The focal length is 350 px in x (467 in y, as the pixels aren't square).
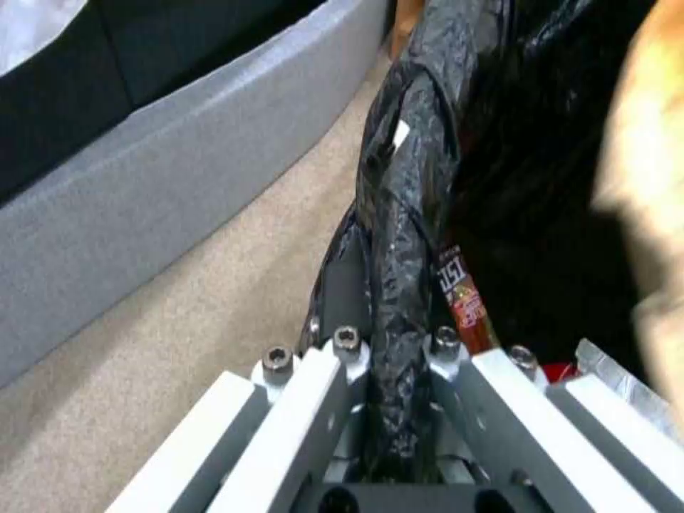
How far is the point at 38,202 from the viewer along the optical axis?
37.5cm

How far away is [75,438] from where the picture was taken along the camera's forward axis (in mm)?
417

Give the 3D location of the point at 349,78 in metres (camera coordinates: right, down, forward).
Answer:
(0.018, -0.296, 0.774)

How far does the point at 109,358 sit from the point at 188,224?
7.04 inches

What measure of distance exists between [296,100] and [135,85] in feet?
0.87

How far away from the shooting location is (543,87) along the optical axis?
0.590 ft

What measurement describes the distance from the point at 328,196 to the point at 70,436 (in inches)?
18.22

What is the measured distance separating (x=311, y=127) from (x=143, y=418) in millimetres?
472

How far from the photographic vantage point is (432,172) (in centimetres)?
11.3

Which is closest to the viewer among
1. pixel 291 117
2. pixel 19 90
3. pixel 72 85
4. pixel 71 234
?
pixel 19 90

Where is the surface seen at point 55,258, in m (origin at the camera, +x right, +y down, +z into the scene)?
(-0.344, 0.002, 0.414)

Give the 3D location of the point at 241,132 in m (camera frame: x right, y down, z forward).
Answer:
(-0.159, -0.147, 0.553)

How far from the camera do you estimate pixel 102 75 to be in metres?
0.39

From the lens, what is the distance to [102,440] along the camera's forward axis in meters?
0.42

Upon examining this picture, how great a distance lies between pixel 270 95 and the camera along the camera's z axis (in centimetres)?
56.8

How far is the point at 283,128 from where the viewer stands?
626mm

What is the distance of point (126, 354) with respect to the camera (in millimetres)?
476

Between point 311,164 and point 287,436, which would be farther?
point 311,164

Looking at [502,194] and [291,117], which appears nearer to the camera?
[502,194]

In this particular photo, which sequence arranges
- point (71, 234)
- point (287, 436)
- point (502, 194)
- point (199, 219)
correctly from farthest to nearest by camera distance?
point (199, 219) > point (71, 234) > point (502, 194) > point (287, 436)

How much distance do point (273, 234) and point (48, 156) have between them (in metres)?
0.31

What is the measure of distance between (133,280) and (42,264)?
4.65 inches

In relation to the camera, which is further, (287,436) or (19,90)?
(19,90)
